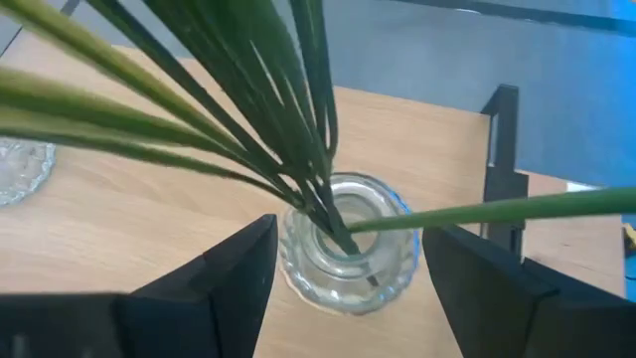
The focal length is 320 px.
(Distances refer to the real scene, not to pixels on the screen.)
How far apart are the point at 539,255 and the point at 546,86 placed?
4.246 ft

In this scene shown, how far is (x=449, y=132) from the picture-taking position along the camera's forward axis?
216 millimetres

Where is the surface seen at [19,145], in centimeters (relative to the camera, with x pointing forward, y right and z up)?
(23.2, -21.6, 2.3)

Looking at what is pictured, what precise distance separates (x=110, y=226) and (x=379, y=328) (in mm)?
180

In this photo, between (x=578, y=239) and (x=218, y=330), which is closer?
(x=218, y=330)

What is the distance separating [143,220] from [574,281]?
0.721 ft

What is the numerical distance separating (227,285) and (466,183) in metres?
0.179

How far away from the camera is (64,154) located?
0.228 m

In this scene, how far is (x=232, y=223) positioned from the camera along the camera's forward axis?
0.671 feet

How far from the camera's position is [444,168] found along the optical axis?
0.680 feet

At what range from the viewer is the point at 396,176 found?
20.8 centimetres

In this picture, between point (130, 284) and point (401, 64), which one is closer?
point (130, 284)

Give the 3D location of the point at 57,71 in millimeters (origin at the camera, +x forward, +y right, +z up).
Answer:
(255, -208, 86)

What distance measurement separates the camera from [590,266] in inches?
7.94

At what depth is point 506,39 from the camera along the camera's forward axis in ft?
4.276

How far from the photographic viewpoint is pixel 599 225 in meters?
0.210

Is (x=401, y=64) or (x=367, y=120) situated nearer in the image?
(x=367, y=120)
